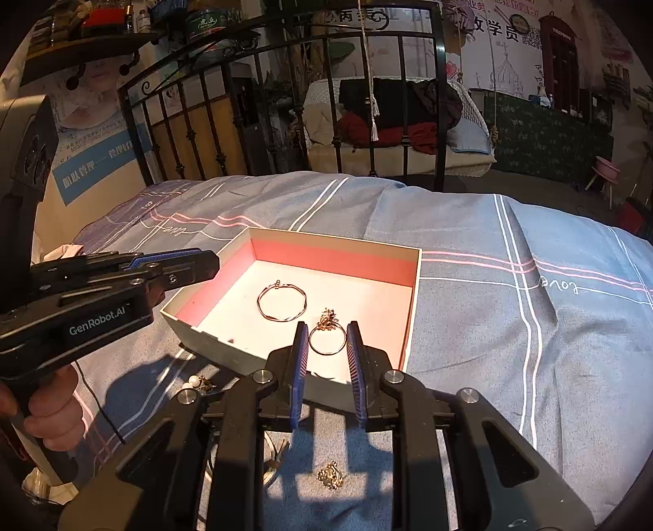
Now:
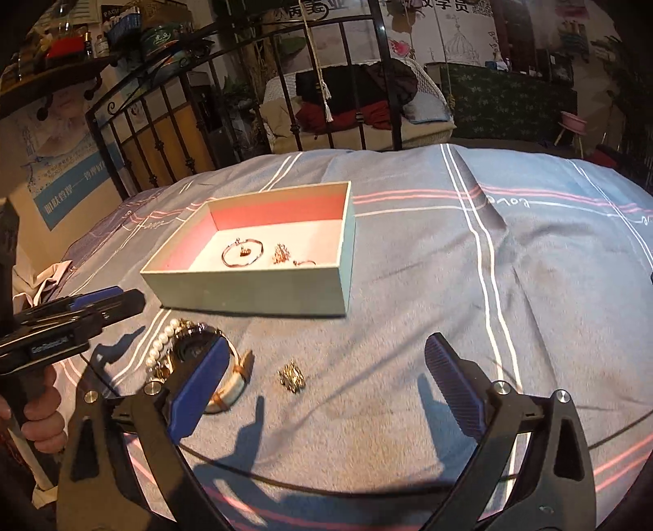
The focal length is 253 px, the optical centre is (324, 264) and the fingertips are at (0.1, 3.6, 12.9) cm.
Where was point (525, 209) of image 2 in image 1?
[574, 298]
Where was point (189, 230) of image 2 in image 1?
[224, 260]
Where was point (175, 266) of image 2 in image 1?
[201, 299]
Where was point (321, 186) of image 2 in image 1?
[384, 246]
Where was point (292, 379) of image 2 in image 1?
[331, 476]
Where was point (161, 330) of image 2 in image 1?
[179, 379]
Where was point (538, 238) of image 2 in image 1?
[582, 336]
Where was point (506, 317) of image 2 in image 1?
[537, 423]
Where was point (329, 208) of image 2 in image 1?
[389, 271]
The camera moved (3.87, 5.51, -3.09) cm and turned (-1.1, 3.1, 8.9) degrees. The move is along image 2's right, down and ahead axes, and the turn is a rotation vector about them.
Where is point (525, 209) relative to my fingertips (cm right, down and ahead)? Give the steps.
Match in image 1: (574, 298)
Lens distortion: too large to triangulate
Estimated depth ≈ 21.8 cm
Right of the camera ≈ 23.3 cm
Down from the camera ≈ -6.3 cm
Offset = (right, down, depth) − fingertips = (23.3, -6.3, 21.8) − (0.1, 3.6, 12.9) = (23.2, -9.9, 8.9) cm
Would the fingertips close on that exact spot? no
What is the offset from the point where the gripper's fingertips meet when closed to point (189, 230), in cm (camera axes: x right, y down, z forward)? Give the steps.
Match in image 1: (224, 260)
Lens distortion: too large to triangulate
Estimated depth ≈ 27.7 cm
Right of the camera ≈ -16.7 cm
Down from the camera ≈ -4.2 cm
Offset = (right, down, depth) − fingertips = (-16.7, -4.2, 27.7) − (0.1, 3.6, 12.9) = (-16.8, -7.8, 14.8) cm
Would the fingertips close on that exact spot? no
